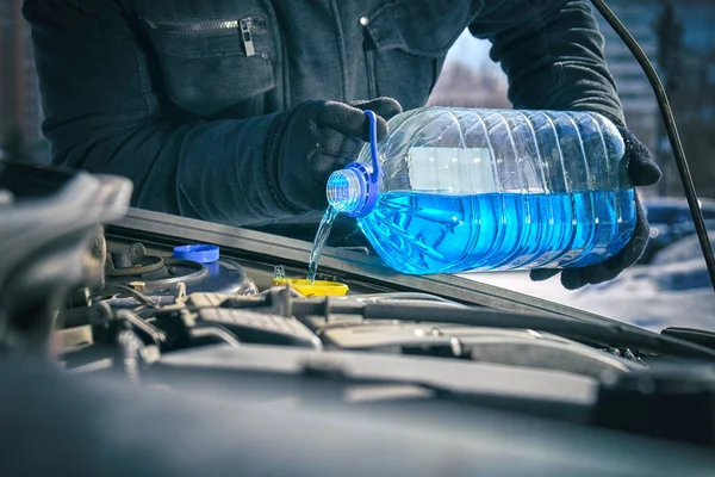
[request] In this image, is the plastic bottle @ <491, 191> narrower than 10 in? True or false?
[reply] true
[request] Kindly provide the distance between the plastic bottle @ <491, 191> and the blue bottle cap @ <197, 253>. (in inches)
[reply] Close to 14.8 in.
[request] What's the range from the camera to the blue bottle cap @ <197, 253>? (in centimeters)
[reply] Estimated at 109.4 cm.
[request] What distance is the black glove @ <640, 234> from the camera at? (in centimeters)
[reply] Estimated at 130.7 cm.
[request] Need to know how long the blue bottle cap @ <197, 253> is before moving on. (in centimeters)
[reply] 4.2 cm, roughly.
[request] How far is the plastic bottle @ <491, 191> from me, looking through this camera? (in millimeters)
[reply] 1309 mm from the camera.
